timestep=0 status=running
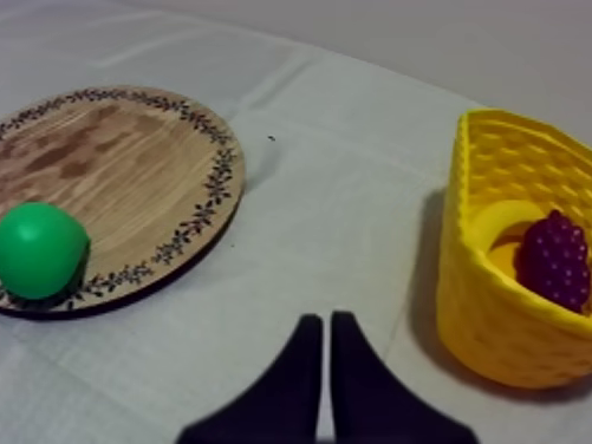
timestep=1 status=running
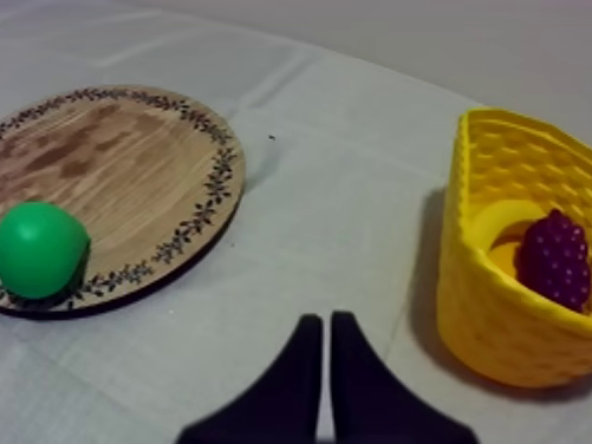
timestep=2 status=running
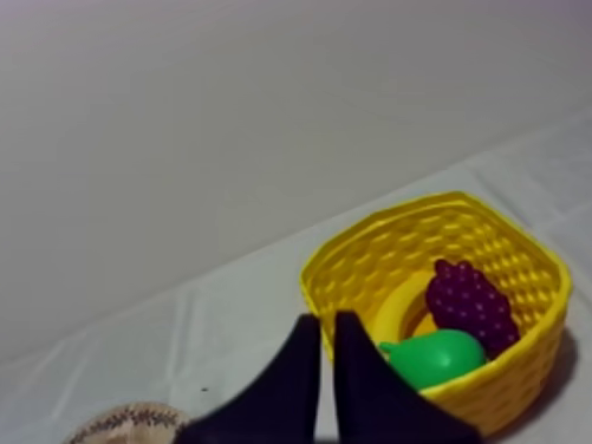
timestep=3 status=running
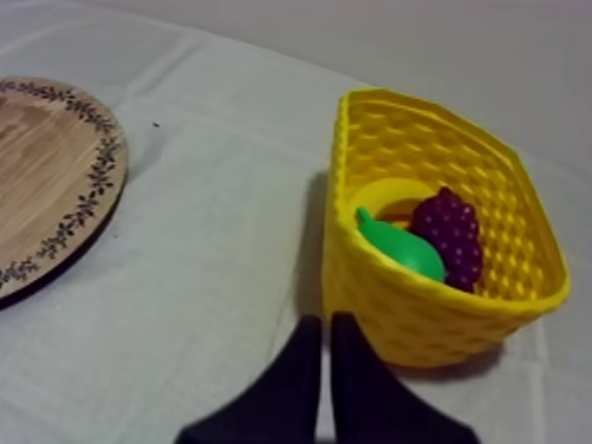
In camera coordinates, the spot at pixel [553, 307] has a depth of 25cm.
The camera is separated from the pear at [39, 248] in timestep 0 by 25cm.
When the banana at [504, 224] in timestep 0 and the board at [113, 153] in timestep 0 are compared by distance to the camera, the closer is the banana.
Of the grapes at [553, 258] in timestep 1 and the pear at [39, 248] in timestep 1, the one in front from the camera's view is the pear.
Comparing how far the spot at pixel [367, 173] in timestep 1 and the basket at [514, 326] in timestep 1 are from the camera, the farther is the spot at pixel [367, 173] in timestep 1.
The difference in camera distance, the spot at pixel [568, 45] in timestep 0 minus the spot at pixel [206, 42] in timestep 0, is -12cm.
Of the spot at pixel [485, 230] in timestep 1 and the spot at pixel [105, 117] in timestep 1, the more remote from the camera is the spot at pixel [105, 117] in timestep 1.
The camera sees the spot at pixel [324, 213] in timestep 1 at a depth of 40cm.
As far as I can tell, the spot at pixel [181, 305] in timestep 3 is 31cm from the camera.
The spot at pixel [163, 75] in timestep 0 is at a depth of 54cm.
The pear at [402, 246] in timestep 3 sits 31cm from the camera.
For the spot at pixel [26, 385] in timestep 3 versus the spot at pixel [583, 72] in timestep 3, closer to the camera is the spot at pixel [26, 385] in timestep 3.
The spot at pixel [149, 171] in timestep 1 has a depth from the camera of 40cm.
